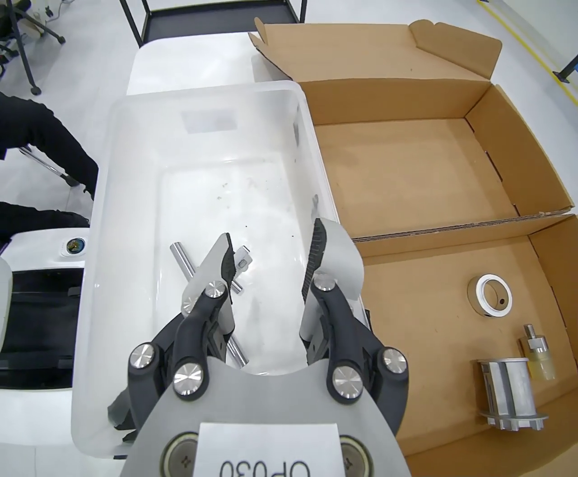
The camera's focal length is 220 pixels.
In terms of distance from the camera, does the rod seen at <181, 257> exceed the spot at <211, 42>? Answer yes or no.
No
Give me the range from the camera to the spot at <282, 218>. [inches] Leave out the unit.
11
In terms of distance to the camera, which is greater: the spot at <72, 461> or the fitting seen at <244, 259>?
spot at <72, 461>
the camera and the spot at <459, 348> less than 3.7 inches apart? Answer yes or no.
No
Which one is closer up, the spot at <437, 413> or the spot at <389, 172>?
spot at <437, 413>
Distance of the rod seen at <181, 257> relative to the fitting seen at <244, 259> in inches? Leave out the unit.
3
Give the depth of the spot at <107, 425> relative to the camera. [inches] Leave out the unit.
6
